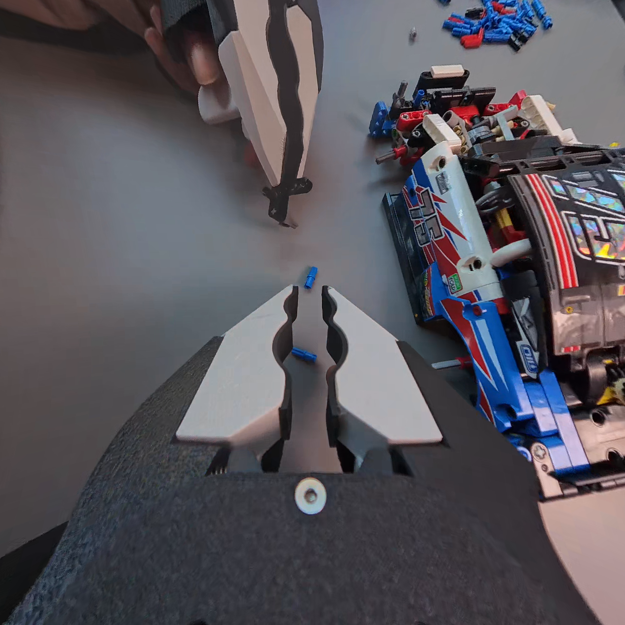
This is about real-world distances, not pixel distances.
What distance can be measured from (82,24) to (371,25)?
0.236 meters

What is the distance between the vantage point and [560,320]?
110 mm

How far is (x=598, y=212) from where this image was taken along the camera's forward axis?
11.7 cm

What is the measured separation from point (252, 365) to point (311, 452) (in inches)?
3.71

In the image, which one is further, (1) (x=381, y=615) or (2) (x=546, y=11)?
(2) (x=546, y=11)

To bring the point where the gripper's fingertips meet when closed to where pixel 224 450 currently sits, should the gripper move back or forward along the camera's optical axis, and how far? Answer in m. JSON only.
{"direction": "back", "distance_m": 0.091}

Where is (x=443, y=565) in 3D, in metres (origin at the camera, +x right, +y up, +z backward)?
(0.021, -0.040, -0.041)

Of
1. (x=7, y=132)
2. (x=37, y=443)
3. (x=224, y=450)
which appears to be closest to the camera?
(x=224, y=450)

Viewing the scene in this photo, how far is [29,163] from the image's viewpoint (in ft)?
0.615

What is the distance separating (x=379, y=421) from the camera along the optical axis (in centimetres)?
6.7

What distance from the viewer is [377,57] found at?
0.233 metres

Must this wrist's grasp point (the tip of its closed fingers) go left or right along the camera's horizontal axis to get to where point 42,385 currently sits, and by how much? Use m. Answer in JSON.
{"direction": "left", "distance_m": 0.156}

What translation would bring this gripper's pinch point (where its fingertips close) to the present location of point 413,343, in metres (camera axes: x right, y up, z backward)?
(0.065, -0.035, -0.017)

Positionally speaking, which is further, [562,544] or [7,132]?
[7,132]

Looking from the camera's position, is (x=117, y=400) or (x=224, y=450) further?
(x=117, y=400)

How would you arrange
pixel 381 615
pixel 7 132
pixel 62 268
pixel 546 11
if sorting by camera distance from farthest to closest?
pixel 546 11
pixel 7 132
pixel 62 268
pixel 381 615

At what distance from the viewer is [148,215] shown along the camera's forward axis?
0.600ft

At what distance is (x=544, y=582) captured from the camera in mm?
43

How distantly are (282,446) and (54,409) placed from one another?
0.430ft

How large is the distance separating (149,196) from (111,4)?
0.398ft

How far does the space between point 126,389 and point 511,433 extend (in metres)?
0.209

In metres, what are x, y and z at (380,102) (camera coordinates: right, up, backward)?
(0.049, 0.150, -0.187)

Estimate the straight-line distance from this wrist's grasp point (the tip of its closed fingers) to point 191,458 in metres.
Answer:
0.108

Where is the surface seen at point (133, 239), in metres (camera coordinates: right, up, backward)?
(-0.121, 0.049, -0.178)

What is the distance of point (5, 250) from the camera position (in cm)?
17.0

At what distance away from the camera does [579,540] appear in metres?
0.147

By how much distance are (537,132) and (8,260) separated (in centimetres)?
33.5
